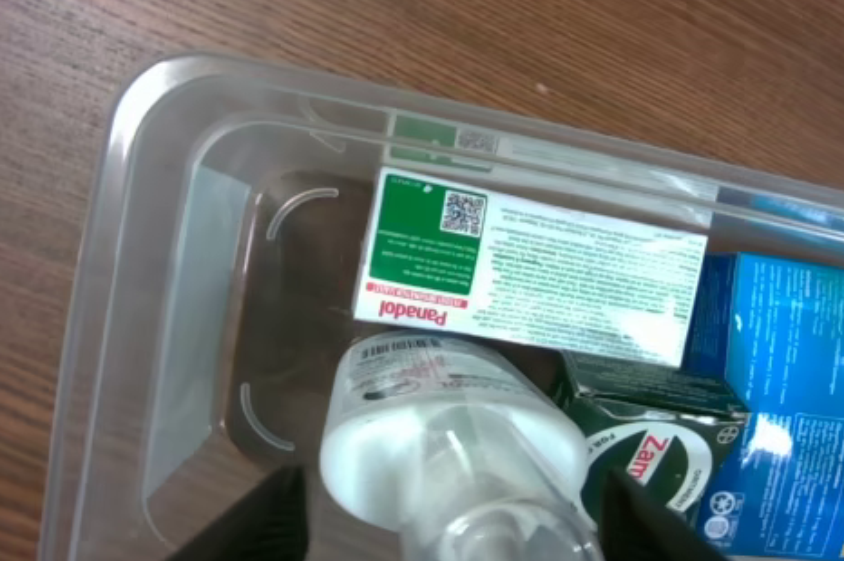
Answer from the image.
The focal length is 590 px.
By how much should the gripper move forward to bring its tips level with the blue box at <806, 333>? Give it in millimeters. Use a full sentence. The approach depth from the fingertips to the blue box at <806, 333> is about 109 mm.
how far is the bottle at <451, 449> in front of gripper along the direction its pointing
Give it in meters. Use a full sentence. Along where the gripper points, the separation between its tips and the bottle at <451, 449> is 0.020 m.
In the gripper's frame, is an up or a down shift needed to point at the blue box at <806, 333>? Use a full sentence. In the gripper's own frame, pointing straight at the blue box at <806, 333> requires the gripper to move down.
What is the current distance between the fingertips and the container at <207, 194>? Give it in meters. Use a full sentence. The container at <207, 194> is located 0.115 m from the end effector's fingertips.
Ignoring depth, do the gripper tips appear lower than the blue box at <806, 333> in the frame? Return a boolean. True.
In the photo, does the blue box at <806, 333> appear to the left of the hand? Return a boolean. false
